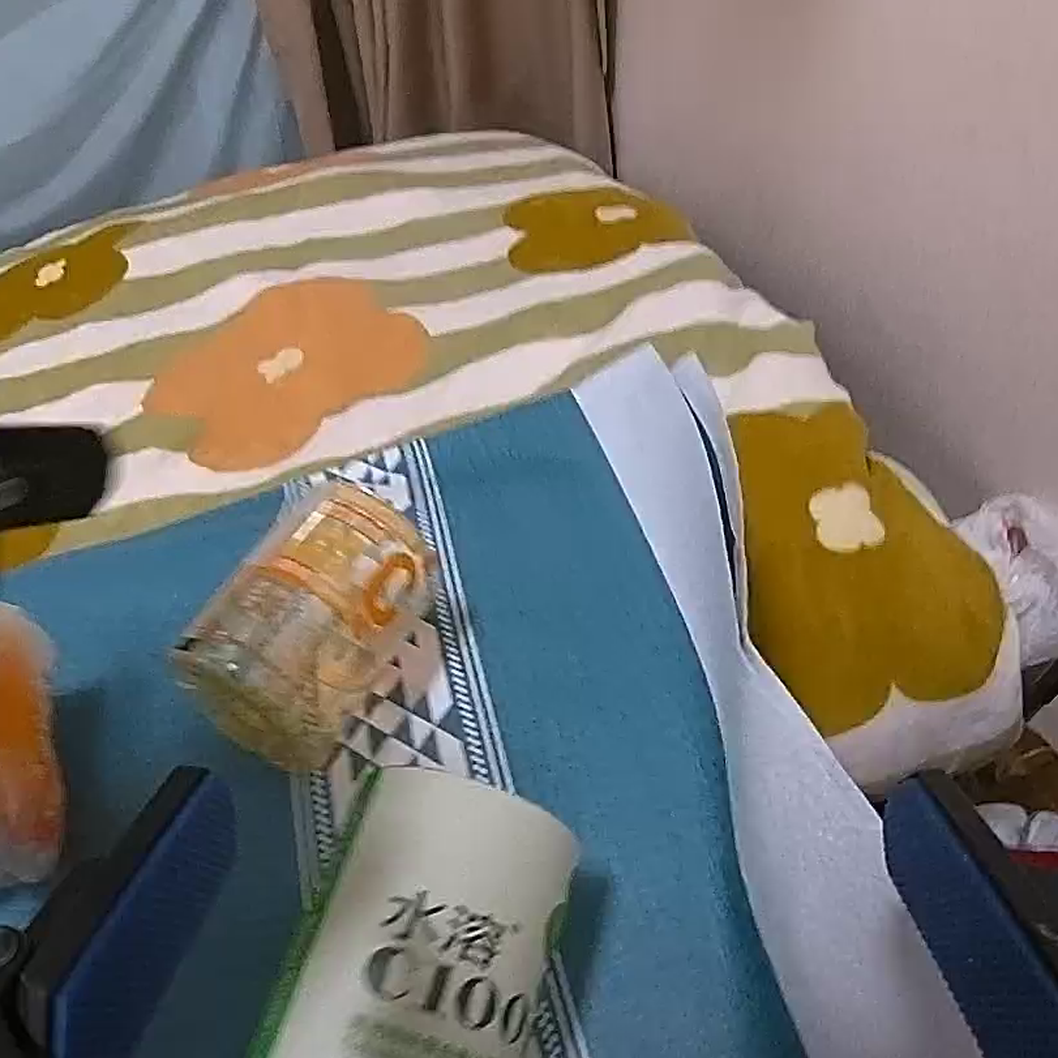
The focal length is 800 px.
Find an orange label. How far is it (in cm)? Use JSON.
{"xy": [307, 629], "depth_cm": 22.4}
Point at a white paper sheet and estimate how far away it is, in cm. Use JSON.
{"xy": [810, 810], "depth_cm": 17.3}
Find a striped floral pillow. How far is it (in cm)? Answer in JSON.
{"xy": [318, 318], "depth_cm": 76.1}
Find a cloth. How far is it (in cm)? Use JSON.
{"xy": [553, 553], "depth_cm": 30.7}
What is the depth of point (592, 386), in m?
0.371
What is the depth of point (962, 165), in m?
0.598
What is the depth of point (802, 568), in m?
0.436
